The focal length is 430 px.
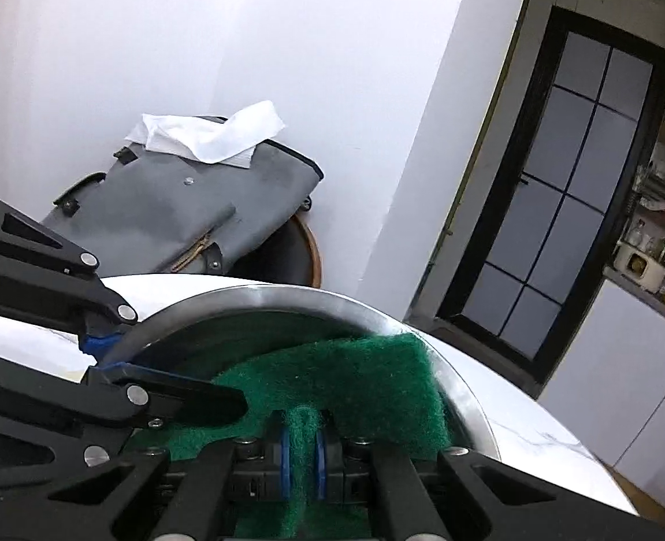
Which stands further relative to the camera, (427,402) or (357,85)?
(357,85)

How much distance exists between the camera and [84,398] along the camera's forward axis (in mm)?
93

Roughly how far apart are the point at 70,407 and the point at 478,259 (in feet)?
7.57

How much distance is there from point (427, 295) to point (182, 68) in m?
1.91

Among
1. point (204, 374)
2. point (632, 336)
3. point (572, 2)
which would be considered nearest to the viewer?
point (204, 374)

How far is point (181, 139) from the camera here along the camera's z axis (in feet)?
1.95

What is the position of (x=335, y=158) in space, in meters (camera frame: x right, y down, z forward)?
(0.006, -0.175, 0.654)

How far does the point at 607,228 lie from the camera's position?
179.3 centimetres

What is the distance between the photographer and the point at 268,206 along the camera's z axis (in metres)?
0.57

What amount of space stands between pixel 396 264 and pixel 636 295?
118.9 centimetres

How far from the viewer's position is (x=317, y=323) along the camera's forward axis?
0.12m

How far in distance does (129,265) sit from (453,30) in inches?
21.68

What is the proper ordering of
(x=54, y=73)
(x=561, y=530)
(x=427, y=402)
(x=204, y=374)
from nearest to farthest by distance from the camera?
1. (x=561, y=530)
2. (x=427, y=402)
3. (x=204, y=374)
4. (x=54, y=73)

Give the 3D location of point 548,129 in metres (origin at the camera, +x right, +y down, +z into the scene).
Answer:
(1.110, -0.748, 1.934)

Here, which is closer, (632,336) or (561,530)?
(561,530)

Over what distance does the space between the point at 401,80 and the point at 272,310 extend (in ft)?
1.81

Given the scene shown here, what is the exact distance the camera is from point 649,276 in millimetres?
1330

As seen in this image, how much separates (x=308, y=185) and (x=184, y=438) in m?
0.48

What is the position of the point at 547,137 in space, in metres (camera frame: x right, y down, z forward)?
(1.106, -0.709, 1.943)

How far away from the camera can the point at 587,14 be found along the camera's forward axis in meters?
1.65

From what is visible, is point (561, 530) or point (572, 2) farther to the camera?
point (572, 2)

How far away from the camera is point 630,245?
1.41 metres

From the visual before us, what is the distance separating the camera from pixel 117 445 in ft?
0.31
